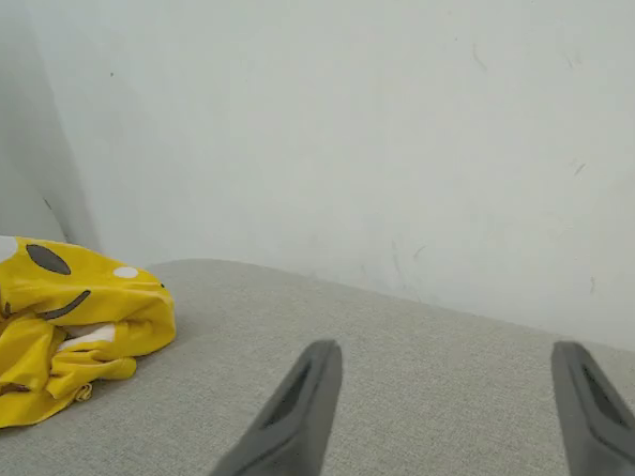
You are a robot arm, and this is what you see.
Report the depth value at the point at column 230, row 347. Use cm. Tell me briefly.
Answer: 45.3 centimetres or so.
Which is farther away in this picture, the point at column 478, row 469 or the point at column 164, row 363? Tell me briefly.
Answer: Farther: the point at column 164, row 363
Which is closest to the camera between the point at column 41, row 136 and the point at column 18, row 346? Answer in a sentence.
Answer: The point at column 18, row 346 is closest.
So how far away from us is the point at column 573, row 138 in this picture? Use cm. Tell me briefly.
Answer: 50.2 centimetres, roughly.
Depth to the point at column 123, row 334, please. Use cm. Tell me briefly.
Answer: Estimated at 43.8 centimetres.
